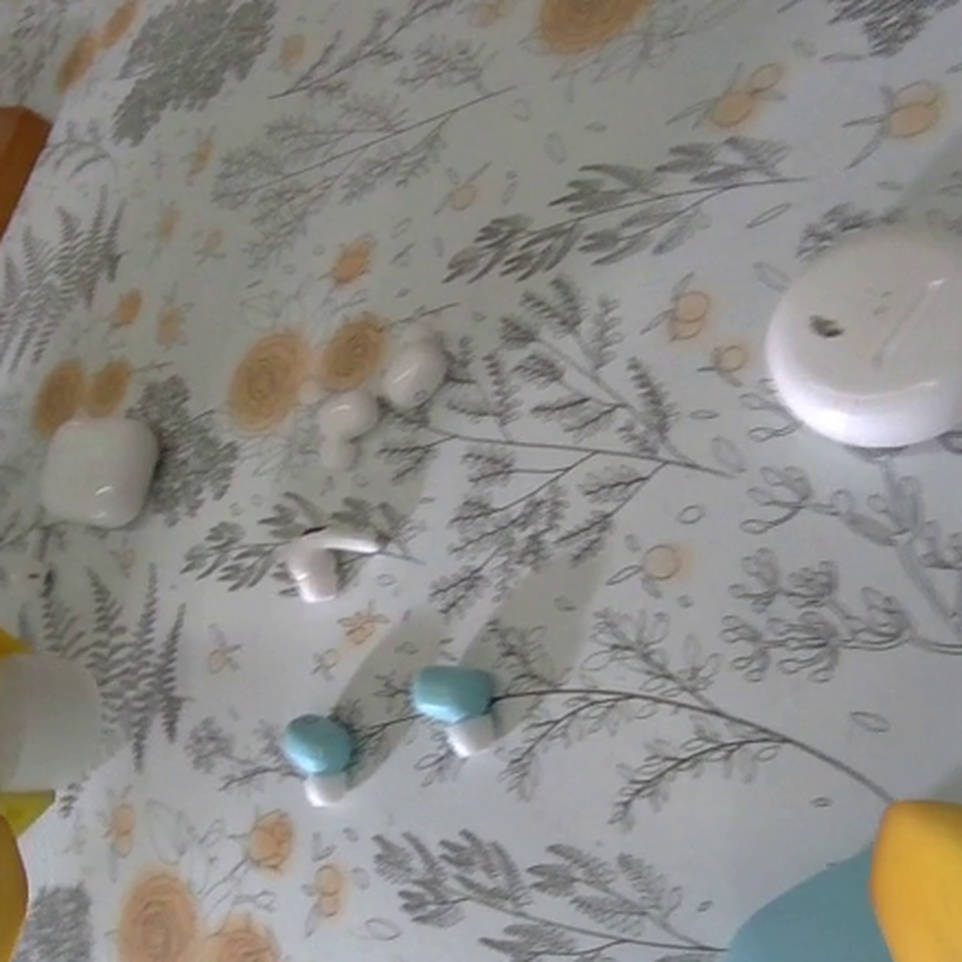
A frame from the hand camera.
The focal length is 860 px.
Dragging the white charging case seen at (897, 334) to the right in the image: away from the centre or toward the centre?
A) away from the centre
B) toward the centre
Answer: A
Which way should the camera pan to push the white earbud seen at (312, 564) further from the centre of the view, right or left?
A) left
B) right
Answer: B
